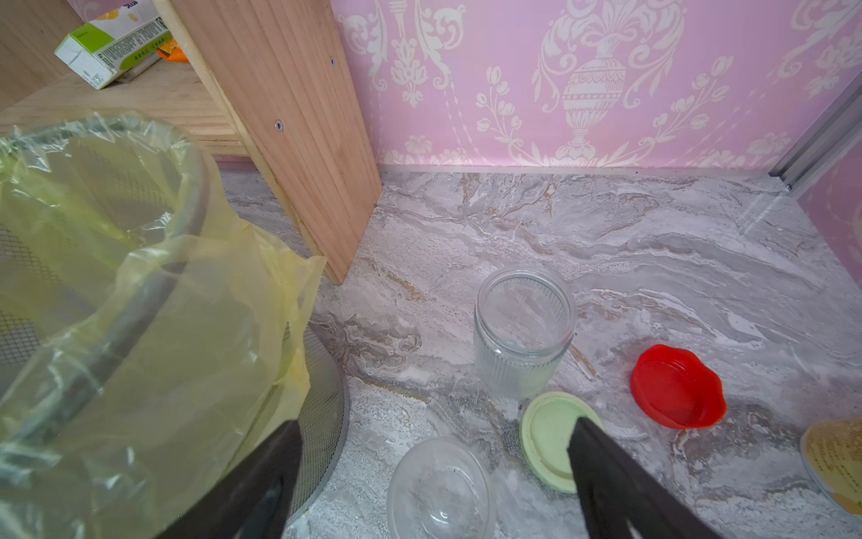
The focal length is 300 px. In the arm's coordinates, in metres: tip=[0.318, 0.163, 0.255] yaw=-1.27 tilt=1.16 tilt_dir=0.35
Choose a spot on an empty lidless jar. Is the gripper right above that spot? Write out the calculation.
Empty lidless jar: pixel (524, 340)
Where the gripper would land: (461, 499)
Offset right in the image ≈ 0.055 m
Offset up in the image ≈ 0.080 m
Image right, in the arm's axes = (cos(yaw), sin(yaw)) = (cos(-1.27), sin(-1.27)) = (0.296, -0.955)
Image up, in the arm's axes = (-sin(yaw), cos(yaw)) = (0.955, 0.296)
Move = offset right × image right + offset up × image up = 0.055 × (0.296, -0.955) + 0.080 × (0.955, 0.296) = (0.093, -0.029) m
New position = tip + move = (0.318, 0.163) + (0.093, -0.029) = (0.411, 0.134) m
Length of the move = √(0.093² + (-0.029)²) = 0.097 m
Lined up (within 0.02 m)? 0.097 ≥ 0.02, so no
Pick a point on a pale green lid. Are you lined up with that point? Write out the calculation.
Pale green lid: pixel (552, 438)
Where the gripper would land: (461, 499)
Offset right in the image ≈ 0.091 m
Offset up in the image ≈ 0.045 m
Image right, in the arm's axes = (cos(yaw), sin(yaw)) = (cos(-1.27), sin(-1.27)) = (0.296, -0.955)
Image up, in the arm's axes = (-sin(yaw), cos(yaw)) = (0.955, 0.296)
Move = offset right × image right + offset up × image up = 0.091 × (0.296, -0.955) + 0.045 × (0.955, 0.296) = (0.070, -0.074) m
New position = tip + move = (0.318, 0.163) + (0.070, -0.074) = (0.388, 0.089) m
Length of the move = √(0.070² + (-0.074)²) = 0.102 m
Lined up (within 0.02 m)? 0.102 ≥ 0.02, so no
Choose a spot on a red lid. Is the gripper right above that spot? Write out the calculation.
Red lid: pixel (675, 388)
Where the gripper would land: (461, 499)
Offset right in the image ≈ 0.223 m
Offset up in the image ≈ 0.086 m
Image right, in the arm's axes = (cos(yaw), sin(yaw)) = (cos(-1.27), sin(-1.27)) = (0.296, -0.955)
Image up, in the arm's axes = (-sin(yaw), cos(yaw)) = (0.955, 0.296)
Move = offset right × image right + offset up × image up = 0.223 × (0.296, -0.955) + 0.086 × (0.955, 0.296) = (0.148, -0.188) m
New position = tip + move = (0.318, 0.163) + (0.148, -0.188) = (0.466, -0.025) m
Length of the move = √(0.148² + (-0.188)²) = 0.239 m
Lined up (within 0.02 m)? 0.239 ≥ 0.02, so no
